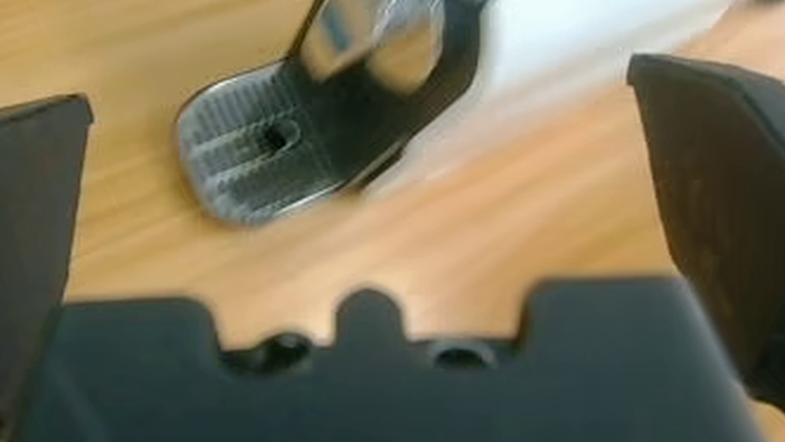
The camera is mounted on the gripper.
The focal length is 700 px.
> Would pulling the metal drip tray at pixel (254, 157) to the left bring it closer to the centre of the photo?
no
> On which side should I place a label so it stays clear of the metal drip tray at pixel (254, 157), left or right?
right
